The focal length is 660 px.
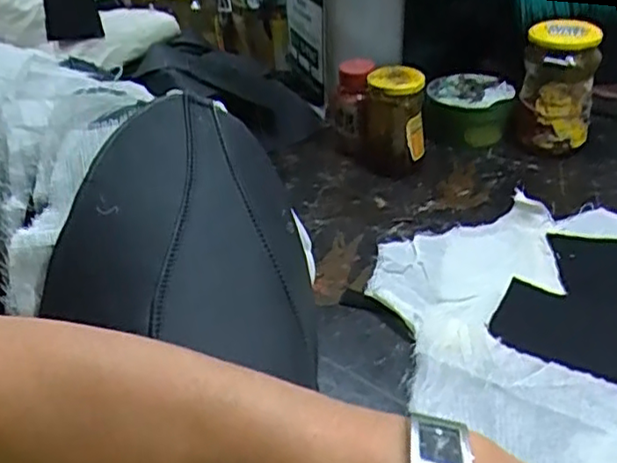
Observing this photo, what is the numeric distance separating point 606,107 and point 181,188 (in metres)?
0.574

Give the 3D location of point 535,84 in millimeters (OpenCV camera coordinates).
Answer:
(233, -150, 675)

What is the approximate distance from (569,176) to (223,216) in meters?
0.436

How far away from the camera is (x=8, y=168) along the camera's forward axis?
1.475 ft

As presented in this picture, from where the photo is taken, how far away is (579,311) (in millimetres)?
485

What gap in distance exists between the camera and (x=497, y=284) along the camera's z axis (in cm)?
52.1

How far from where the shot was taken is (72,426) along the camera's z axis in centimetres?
21.6

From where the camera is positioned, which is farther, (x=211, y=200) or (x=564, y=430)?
(x=564, y=430)

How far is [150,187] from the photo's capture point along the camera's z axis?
343 mm

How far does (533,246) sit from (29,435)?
17.50 inches

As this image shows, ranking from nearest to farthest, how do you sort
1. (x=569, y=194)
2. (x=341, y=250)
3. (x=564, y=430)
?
(x=564, y=430)
(x=341, y=250)
(x=569, y=194)

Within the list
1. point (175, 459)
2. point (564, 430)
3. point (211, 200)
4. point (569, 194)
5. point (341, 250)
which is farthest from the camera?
point (569, 194)

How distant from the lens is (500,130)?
707 millimetres

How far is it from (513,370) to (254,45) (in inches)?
20.31

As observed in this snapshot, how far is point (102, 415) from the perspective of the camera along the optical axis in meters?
0.220

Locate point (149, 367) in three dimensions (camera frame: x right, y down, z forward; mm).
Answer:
(-57, 48, 234)

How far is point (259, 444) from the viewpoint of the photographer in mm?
220

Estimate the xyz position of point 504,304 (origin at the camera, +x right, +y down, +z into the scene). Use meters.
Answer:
(0.144, 0.054, 0.482)

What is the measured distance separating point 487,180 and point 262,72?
0.281m

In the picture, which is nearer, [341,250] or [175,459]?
[175,459]

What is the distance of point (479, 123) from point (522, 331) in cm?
30.5

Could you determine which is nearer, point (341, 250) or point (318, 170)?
point (341, 250)

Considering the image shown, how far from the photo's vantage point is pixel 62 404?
219 millimetres
